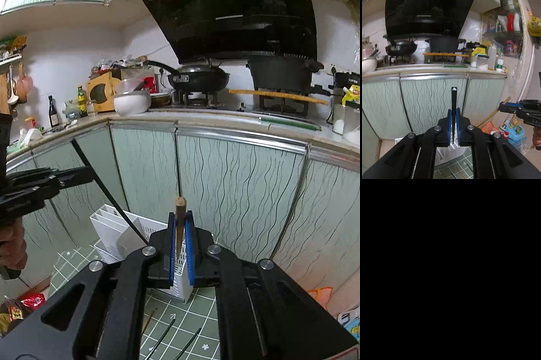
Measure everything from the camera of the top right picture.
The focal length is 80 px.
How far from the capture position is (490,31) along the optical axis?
82.8 cm

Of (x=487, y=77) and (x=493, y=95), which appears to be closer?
(x=487, y=77)

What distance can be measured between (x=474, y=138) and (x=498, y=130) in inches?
32.61

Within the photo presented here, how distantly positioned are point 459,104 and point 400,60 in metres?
0.67

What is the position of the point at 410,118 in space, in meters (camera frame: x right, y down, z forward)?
(-0.321, 0.221, 0.570)

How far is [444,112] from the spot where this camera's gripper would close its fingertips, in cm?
53.2

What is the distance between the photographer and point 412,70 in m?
0.46

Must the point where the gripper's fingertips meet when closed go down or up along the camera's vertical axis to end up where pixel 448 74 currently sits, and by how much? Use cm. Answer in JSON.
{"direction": "up", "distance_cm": 13.1}

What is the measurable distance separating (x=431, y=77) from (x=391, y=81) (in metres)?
0.26

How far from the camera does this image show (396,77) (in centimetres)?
43.1

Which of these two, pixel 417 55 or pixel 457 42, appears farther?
pixel 417 55

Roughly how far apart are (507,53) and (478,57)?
38.1 centimetres

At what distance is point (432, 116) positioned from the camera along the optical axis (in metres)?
0.62

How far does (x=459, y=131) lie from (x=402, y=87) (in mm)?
505

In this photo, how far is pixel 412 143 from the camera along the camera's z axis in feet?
0.18

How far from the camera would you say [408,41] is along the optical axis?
556mm

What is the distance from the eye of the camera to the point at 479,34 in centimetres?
100.1

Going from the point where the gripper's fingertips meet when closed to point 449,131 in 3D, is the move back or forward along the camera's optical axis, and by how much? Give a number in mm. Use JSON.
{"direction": "back", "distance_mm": 52}

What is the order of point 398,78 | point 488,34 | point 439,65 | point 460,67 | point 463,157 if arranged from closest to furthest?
point 463,157
point 398,78
point 439,65
point 460,67
point 488,34

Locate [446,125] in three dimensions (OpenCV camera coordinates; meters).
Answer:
(-0.005, 0.039, 0.086)

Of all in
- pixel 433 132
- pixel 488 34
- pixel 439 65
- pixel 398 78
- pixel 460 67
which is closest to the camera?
pixel 433 132

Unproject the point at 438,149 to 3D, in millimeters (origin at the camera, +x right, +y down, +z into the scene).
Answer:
(-39, 175, 201)

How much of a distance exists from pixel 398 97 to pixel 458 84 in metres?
0.42

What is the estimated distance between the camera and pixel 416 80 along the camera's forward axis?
0.48 m

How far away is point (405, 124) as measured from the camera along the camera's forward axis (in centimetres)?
57.8

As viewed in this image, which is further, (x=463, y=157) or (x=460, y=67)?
(x=460, y=67)

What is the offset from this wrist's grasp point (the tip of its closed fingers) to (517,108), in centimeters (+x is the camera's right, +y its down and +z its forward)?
(13.6, 0.2, 0.5)
